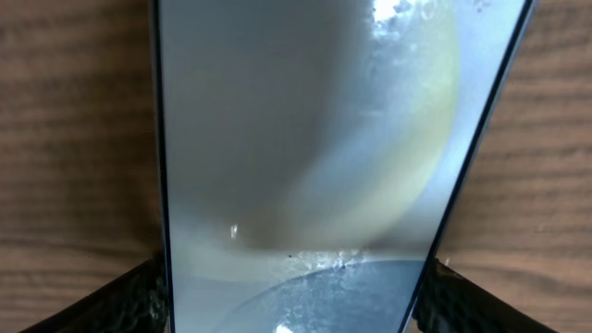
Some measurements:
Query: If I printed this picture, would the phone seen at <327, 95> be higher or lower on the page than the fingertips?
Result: higher
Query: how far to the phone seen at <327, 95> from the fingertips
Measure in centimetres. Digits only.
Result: 5.7
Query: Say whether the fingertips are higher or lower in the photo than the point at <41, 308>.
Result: higher
